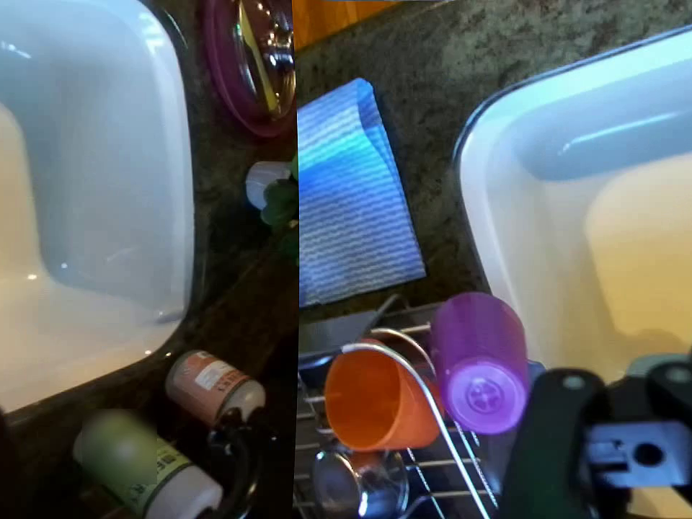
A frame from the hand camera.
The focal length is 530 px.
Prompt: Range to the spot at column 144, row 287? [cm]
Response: 43.9 centimetres

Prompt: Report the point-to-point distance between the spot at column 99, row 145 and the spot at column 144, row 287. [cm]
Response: 11.3 centimetres

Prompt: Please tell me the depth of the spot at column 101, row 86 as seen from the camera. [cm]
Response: 38.7 centimetres

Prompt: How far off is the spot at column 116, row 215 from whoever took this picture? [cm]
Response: 42.0 centimetres

